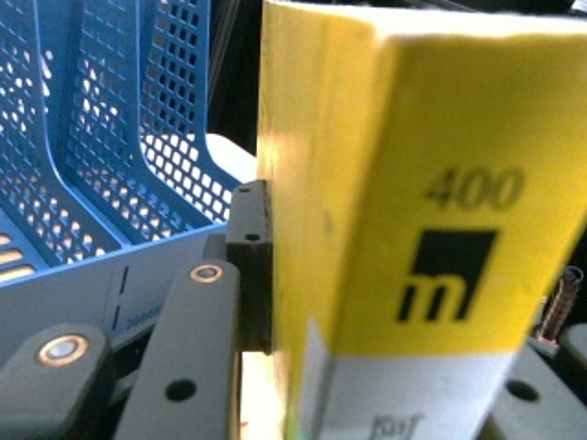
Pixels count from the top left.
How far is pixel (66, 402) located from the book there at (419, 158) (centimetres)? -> Around 5 cm, point to point.
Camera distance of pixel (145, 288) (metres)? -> Looks like 0.29 m.
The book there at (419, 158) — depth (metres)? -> Looks like 0.04 m.
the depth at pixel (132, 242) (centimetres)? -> Estimated at 39 cm.
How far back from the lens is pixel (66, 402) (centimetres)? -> Roughly 5 cm from the viewpoint.
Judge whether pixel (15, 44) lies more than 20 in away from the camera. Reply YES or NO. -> NO
